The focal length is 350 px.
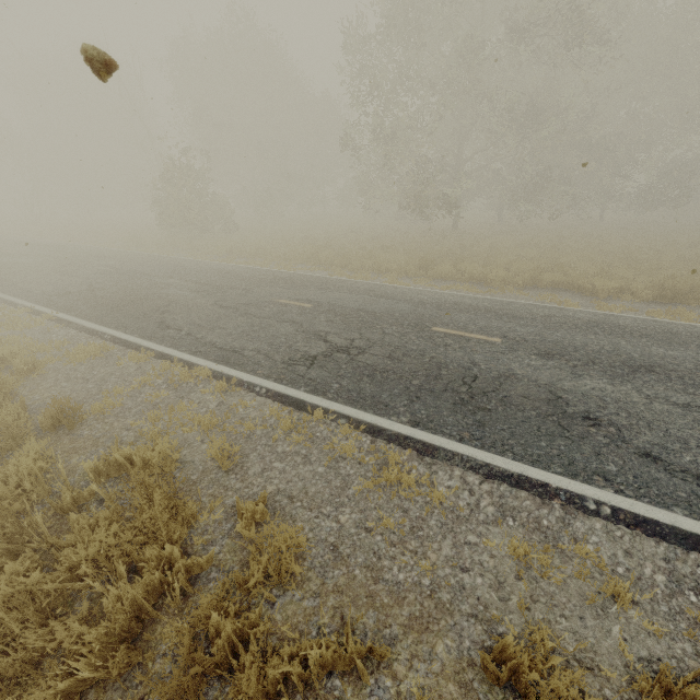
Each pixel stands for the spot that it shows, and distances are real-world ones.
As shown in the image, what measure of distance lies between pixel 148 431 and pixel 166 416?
0.40 meters

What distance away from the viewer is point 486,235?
21531mm

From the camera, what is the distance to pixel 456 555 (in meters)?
3.48

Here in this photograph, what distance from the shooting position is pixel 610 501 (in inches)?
151

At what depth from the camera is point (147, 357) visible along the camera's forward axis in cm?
746

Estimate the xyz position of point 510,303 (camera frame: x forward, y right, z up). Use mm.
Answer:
(10078, 4614, 1339)

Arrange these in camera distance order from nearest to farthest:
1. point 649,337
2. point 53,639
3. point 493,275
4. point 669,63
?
point 53,639, point 649,337, point 493,275, point 669,63

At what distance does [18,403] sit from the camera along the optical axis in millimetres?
5531

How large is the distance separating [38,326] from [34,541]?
8.26 metres

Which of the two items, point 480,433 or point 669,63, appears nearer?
point 480,433

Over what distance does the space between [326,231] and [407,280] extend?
12491 millimetres

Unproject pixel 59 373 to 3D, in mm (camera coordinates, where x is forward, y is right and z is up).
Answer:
(7039, -5840, -473)

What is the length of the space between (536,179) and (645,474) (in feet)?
82.8

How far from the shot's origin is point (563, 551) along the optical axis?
3.49m

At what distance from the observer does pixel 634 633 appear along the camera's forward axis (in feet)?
9.36

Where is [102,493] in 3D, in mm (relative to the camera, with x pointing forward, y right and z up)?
(4039, -2859, -1660)

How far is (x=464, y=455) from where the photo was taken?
4.55 m

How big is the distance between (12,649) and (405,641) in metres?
3.14

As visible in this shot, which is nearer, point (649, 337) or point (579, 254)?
point (649, 337)

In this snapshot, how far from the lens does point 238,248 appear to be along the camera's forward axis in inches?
766

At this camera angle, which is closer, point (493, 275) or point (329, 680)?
point (329, 680)

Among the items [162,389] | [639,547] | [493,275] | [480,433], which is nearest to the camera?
[639,547]
